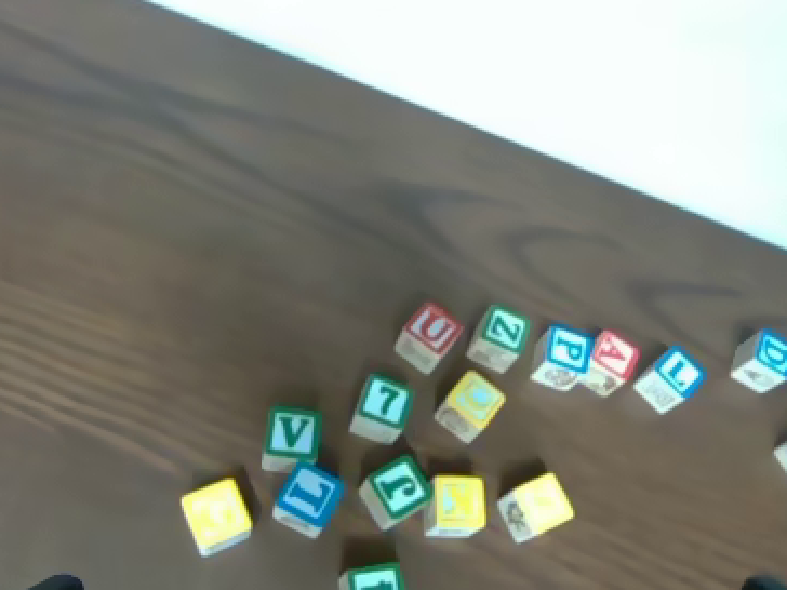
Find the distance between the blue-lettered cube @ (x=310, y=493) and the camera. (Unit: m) 0.395
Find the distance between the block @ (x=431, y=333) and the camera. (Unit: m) 0.457
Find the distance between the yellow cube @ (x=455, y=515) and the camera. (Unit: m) 0.411
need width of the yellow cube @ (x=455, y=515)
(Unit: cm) 3.4
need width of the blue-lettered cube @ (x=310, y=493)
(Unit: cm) 3.0
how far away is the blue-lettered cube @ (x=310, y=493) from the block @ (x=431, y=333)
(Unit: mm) 132
